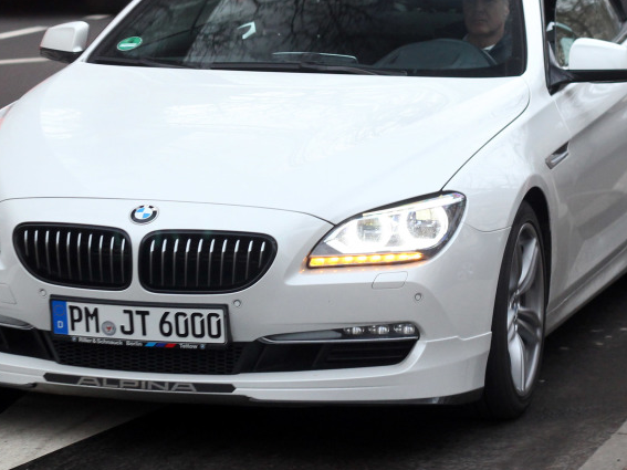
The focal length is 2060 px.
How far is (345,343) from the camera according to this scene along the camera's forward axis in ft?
19.1

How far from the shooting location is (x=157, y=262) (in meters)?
5.74

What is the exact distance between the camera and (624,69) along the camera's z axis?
6.87 meters

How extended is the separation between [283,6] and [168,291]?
182 cm

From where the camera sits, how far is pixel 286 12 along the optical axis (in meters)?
7.23

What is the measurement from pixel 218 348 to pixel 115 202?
508mm

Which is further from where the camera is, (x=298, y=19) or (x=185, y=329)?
(x=298, y=19)

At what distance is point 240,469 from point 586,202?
1781 millimetres

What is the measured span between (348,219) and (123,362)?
76 centimetres

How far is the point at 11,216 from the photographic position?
5.92 meters

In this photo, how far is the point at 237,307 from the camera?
18.8 feet

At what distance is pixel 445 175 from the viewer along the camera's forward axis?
6.00 metres

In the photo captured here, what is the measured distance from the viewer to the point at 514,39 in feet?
23.0

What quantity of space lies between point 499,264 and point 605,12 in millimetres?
2304

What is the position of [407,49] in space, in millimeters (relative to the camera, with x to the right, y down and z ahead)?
(319, -631, 6985)

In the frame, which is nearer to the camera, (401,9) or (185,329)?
(185,329)

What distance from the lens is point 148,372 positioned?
5849mm

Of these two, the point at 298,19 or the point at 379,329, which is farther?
the point at 298,19

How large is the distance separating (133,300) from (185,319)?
0.16 m

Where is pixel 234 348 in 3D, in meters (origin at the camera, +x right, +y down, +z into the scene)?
(-0.22, 0.32, 5.80)

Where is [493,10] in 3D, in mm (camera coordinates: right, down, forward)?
(621, -774, 7097)
